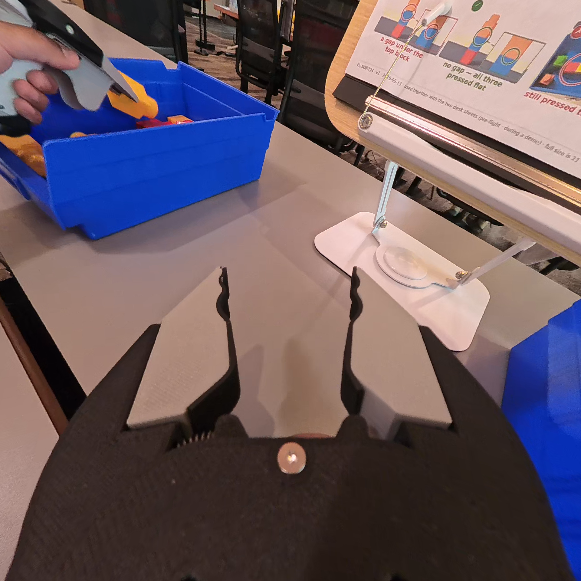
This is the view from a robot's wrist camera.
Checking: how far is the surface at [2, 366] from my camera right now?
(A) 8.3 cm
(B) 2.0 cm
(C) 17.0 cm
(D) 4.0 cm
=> (C)
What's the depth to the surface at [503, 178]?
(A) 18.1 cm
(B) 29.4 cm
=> (A)
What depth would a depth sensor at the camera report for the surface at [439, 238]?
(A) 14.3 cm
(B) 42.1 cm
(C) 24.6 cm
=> (B)
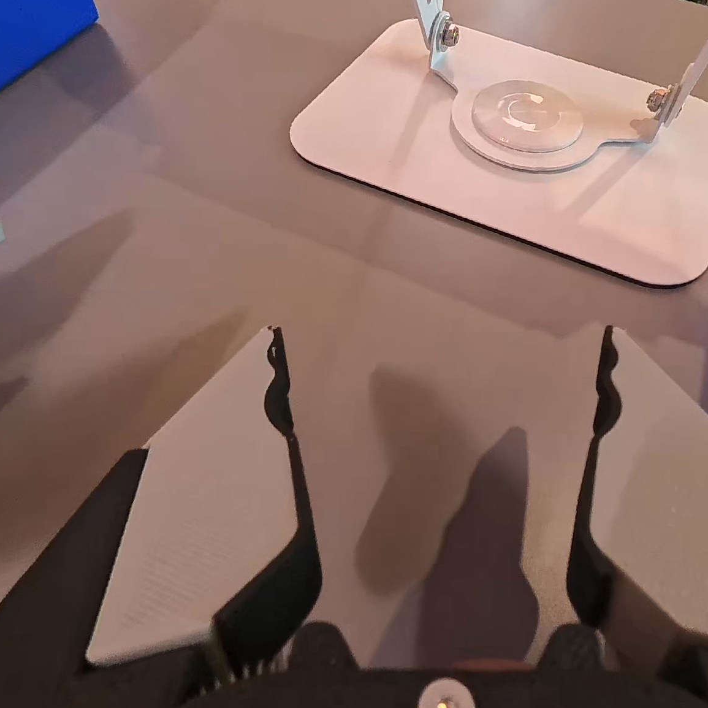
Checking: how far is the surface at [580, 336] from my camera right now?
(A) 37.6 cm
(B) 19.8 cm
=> (B)
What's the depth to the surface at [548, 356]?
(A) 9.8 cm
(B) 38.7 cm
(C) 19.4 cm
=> (C)
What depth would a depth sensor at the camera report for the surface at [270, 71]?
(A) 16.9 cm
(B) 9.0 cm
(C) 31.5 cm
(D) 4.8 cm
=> (C)
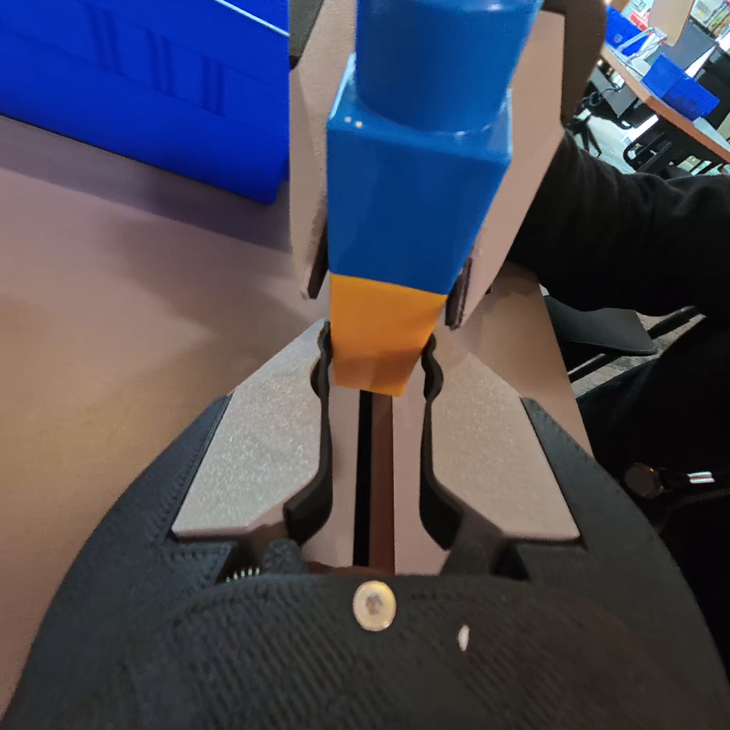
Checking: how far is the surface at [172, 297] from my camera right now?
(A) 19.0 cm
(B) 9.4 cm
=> (A)
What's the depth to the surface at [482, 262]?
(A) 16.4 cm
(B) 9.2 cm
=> (B)
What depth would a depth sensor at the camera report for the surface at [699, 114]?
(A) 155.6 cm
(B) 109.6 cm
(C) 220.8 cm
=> (A)
